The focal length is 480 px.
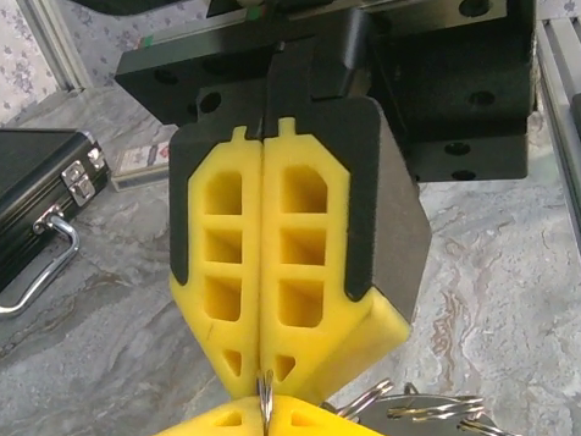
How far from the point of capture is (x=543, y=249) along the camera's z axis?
339 millimetres

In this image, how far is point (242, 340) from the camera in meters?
0.103

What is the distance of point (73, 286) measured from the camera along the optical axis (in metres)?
0.391

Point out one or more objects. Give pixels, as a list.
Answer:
- keyring (266, 393)

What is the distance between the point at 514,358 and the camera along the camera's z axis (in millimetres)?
279

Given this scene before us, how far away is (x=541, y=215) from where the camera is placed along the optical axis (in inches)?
14.38

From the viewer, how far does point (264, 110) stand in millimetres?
109

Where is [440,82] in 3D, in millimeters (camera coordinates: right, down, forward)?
(35, -32, 117)

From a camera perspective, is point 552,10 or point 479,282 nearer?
point 479,282

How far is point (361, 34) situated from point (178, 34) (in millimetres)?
51

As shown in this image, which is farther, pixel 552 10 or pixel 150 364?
pixel 552 10

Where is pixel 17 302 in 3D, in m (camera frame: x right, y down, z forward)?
(-0.224, 0.069, 0.373)

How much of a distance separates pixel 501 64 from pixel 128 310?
319 mm

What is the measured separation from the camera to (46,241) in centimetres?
43.5

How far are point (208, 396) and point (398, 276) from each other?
0.221 metres

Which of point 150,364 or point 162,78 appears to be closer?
point 162,78

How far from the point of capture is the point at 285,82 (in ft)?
0.345

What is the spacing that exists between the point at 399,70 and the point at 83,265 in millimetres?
366
